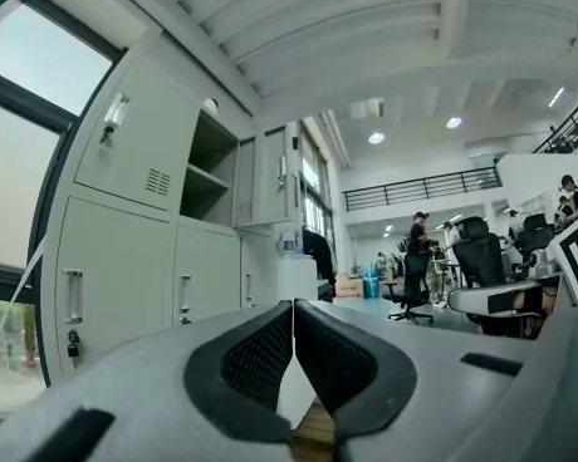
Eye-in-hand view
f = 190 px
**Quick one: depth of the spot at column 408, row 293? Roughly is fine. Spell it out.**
Seven feet.

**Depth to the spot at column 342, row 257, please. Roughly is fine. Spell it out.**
Seventeen feet.

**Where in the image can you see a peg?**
Not visible.

